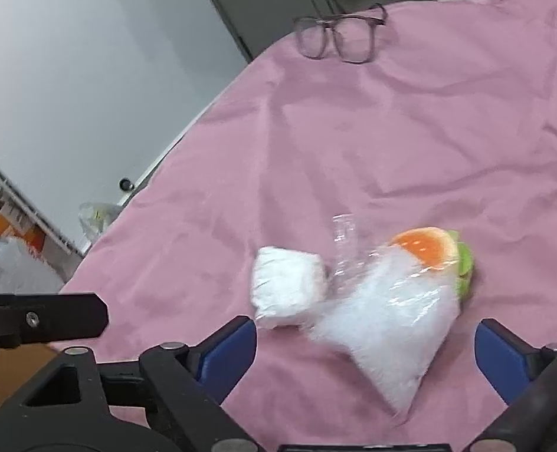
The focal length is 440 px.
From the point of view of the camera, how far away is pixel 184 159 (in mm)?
464

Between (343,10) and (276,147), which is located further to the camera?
(343,10)

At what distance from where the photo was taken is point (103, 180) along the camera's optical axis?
1376 millimetres

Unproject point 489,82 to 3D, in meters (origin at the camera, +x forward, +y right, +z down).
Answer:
(0.298, 0.158, -0.112)

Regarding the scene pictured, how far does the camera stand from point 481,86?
0.983 feet

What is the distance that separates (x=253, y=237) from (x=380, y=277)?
0.144 meters

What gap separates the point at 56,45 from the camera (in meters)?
1.152

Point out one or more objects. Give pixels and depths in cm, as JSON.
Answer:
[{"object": "stuffing bag", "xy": [400, 325], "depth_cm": 18.3}, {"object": "burger", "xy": [435, 251], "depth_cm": 20.9}]

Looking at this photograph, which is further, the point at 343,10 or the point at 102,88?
the point at 102,88

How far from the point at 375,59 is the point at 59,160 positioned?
3.832 feet

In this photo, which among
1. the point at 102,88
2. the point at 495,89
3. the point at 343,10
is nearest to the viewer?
the point at 495,89

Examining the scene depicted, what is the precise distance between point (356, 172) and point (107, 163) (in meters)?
1.238

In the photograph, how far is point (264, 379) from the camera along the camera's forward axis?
245mm

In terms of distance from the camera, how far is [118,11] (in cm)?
125.2

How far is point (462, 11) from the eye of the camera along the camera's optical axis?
37.3 cm

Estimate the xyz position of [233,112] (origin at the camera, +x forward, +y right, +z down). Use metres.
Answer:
(0.468, -0.051, -0.121)

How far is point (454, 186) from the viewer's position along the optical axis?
259 mm

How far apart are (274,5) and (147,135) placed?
0.600 metres
